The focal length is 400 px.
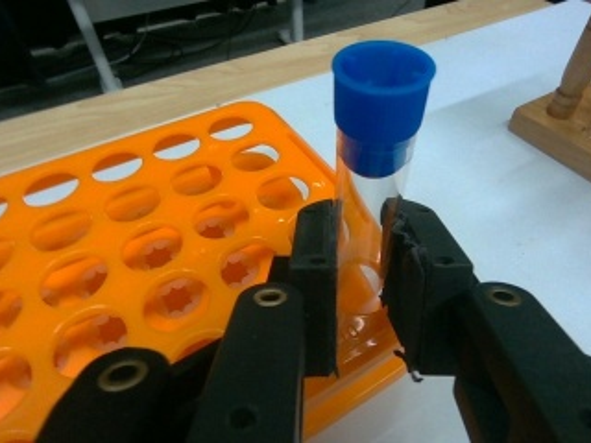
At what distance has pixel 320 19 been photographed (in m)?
1.89

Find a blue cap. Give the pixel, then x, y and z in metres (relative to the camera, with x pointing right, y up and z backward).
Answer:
[381, 104], at (0.012, 0.016, -0.053)

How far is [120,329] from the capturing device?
110 millimetres

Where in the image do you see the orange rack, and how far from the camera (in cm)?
(72,250), 12.6 cm

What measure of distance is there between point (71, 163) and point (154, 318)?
7.8 centimetres

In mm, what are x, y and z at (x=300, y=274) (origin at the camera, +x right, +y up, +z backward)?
(1, -10, -74)

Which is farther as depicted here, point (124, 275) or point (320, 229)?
point (124, 275)

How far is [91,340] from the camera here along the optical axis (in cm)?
10.8

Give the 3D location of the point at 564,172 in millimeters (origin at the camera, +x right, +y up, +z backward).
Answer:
(147, 27, -208)

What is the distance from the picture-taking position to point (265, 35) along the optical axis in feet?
5.89

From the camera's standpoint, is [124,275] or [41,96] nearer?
[124,275]

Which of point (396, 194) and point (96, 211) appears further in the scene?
point (96, 211)

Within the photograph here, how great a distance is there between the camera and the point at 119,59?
164.6 cm

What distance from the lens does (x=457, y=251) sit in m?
0.07

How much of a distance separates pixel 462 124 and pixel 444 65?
0.08 meters

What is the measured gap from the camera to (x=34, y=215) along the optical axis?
0.14 meters

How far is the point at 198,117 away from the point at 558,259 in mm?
169

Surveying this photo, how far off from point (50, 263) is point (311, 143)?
15.1 centimetres

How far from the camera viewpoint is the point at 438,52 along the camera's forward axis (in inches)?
12.13
